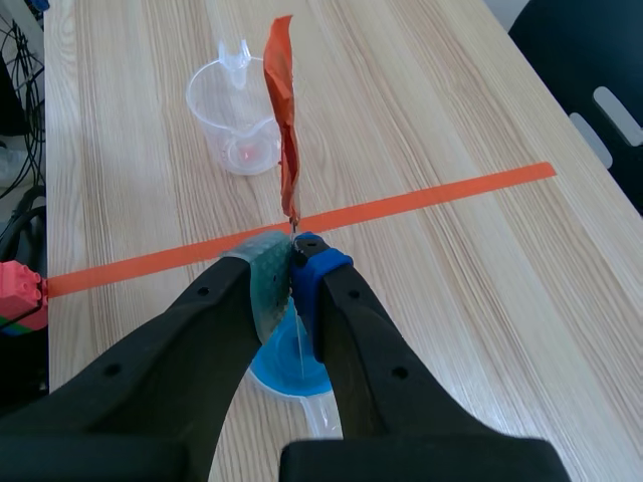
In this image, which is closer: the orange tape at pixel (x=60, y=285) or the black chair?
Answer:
the orange tape
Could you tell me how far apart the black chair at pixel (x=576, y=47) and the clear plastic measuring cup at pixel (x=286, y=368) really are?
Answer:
about 0.625 metres
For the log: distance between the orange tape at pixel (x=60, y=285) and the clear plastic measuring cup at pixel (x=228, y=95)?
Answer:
about 0.239 metres
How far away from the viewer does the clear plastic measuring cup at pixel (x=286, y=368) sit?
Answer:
about 0.322 metres
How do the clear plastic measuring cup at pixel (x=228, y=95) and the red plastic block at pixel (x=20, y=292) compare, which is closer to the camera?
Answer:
the red plastic block
